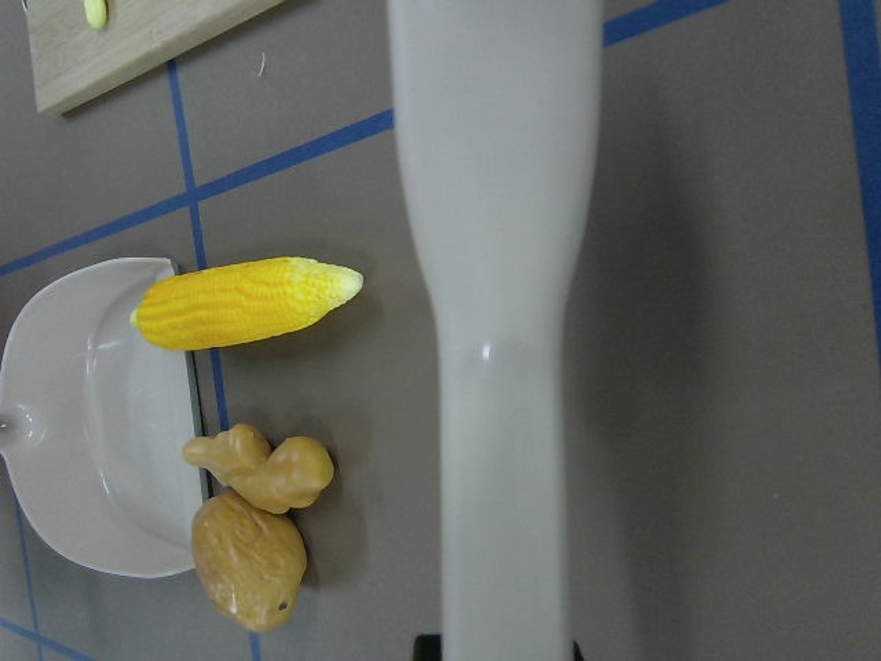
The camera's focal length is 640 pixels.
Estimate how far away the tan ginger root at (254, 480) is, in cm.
40.0
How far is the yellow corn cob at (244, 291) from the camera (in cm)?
37.4
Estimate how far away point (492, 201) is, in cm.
12.9
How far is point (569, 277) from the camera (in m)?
0.135
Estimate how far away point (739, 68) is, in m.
0.241
